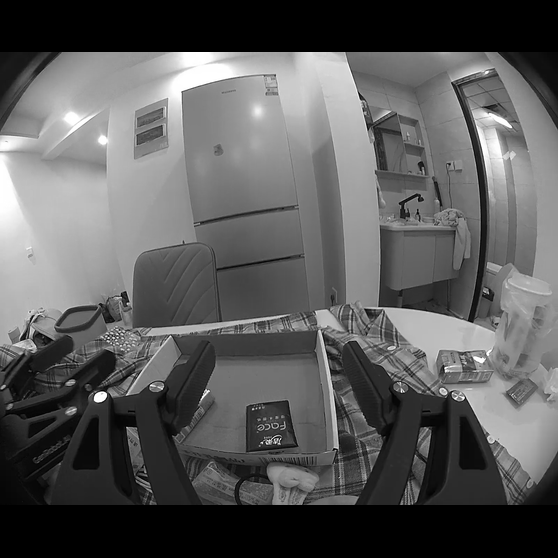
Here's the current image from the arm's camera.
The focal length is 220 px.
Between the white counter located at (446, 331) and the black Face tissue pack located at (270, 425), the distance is 34.5 centimetres.
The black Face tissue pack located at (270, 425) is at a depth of 18.0 centimetres.
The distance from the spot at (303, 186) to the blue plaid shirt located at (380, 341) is 141.4 centimetres.
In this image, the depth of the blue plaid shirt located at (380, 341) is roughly 29.0 centimetres.
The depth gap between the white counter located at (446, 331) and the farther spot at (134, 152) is 86.4 centimetres.
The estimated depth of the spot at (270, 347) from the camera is 31.0 centimetres.
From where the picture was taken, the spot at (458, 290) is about 141.8 centimetres away.
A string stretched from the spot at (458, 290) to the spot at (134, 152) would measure 298.7 centimetres.
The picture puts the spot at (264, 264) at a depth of 105.7 centimetres.
